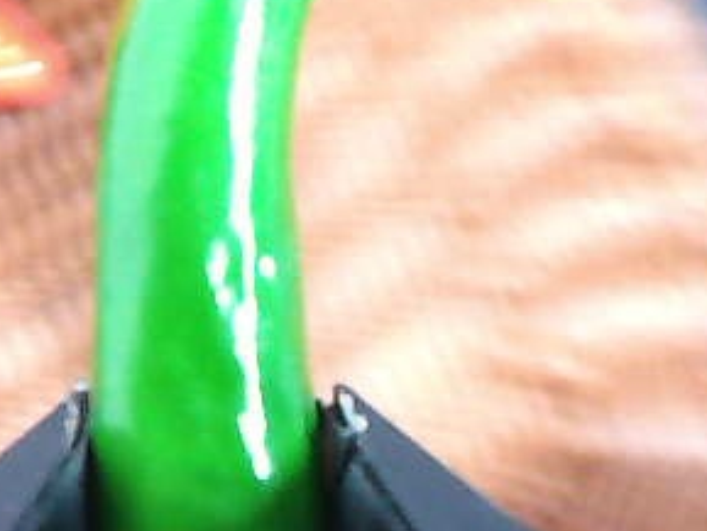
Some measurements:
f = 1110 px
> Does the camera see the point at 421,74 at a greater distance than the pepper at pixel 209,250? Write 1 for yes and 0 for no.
1
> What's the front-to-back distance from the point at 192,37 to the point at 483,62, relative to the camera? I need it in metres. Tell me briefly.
Close to 0.111 metres.
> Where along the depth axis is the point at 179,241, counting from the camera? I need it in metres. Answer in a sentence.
The depth is 0.109 metres.
